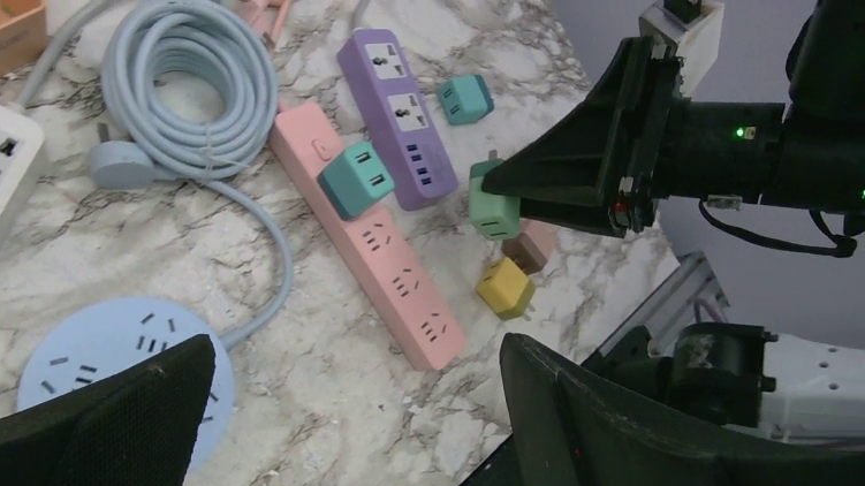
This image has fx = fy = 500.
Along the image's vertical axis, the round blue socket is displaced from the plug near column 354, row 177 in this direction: down.
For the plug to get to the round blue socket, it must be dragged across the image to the left.
